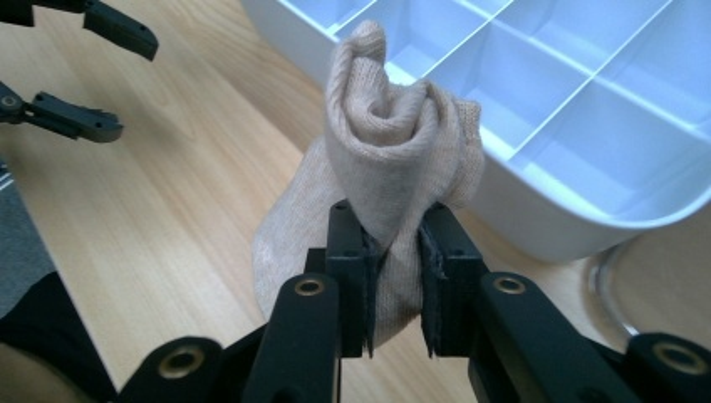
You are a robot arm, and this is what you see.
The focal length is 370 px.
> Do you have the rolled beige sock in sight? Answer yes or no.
yes
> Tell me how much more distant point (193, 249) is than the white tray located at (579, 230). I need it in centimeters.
9.0 cm
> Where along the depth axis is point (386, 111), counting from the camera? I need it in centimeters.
8.5 cm
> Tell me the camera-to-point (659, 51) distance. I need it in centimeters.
21.7 cm
